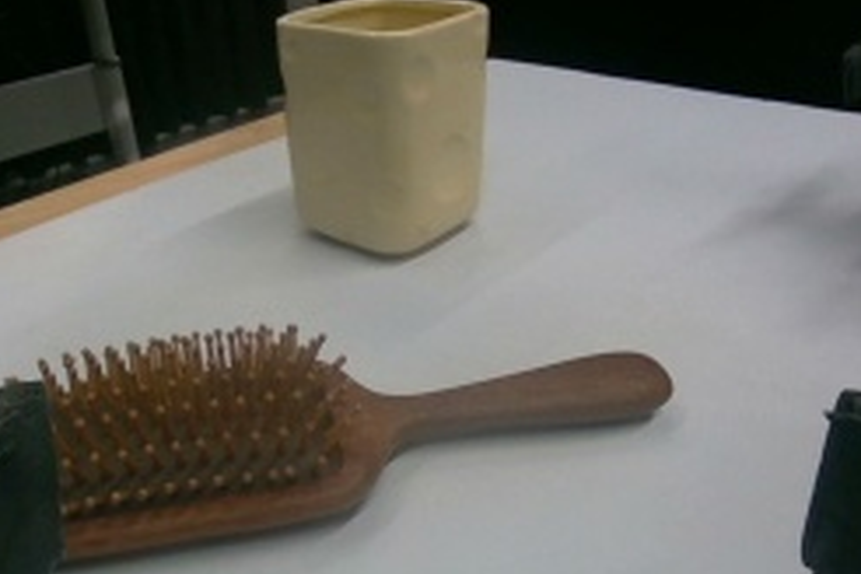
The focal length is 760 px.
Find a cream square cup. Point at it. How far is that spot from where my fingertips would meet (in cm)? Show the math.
Where the fingertips would meet: pixel (425, 436), depth ≈ 11.4 cm
Cream square cup: pixel (379, 50), depth ≈ 32.7 cm
Ahead = object depth − fingertip depth = 32.7 − 11.4 = 21.3 cm
Right of the fingertips ≈ -0.1 cm
Down from the fingertips ≈ -15.2 cm
Distance = √(ahead² + right² + down²) = √(21.3² + (-0.1)² + (-15.2)²) = 26.2 cm
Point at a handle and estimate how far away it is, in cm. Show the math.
Location: (610, 386)
Edge pixels: (392, 413), (670, 380)
Size in pixels = √((670 − 392)² + (413 − 380)²) = 280 px
Physical size ≈ 10.1 cm
Depth = focal length × physical size ÷ size in pixels = 760 × 10.1 ÷ 280 = 27.4 cm
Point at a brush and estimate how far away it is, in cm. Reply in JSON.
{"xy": [222, 439], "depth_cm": 23.0}
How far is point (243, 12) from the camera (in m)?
2.40
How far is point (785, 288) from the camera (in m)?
0.35
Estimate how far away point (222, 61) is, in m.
2.43
